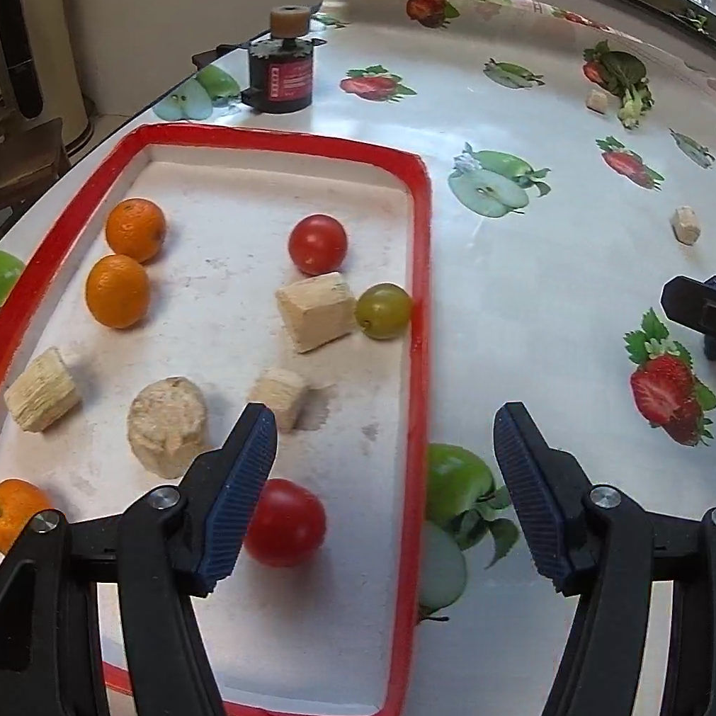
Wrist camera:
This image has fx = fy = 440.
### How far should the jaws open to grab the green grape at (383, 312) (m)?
about 0.027 m

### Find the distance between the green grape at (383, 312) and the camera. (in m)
about 0.200 m

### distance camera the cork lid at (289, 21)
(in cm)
about 28.8 cm

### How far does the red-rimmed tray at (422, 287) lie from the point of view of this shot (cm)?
about 20.7 cm

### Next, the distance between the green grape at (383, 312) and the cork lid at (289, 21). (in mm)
about 251 mm

